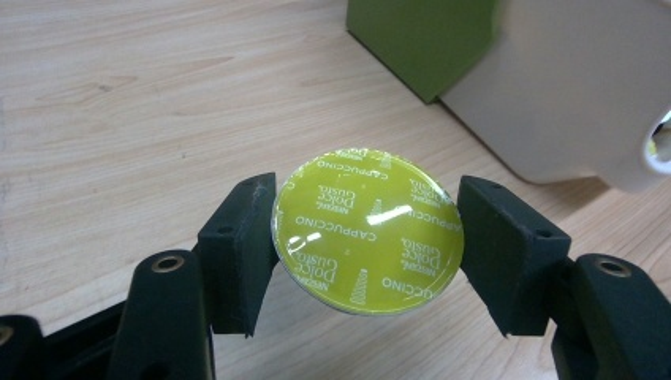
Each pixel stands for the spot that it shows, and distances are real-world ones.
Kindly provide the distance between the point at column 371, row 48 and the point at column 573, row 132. Around 17.0 centimetres.
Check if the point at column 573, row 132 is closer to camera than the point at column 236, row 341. no
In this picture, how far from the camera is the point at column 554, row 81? Close to 17.5 centimetres.
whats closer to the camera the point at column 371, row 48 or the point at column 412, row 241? The closer one is the point at column 412, row 241.
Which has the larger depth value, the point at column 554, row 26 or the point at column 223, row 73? The point at column 223, row 73, it's more distant.
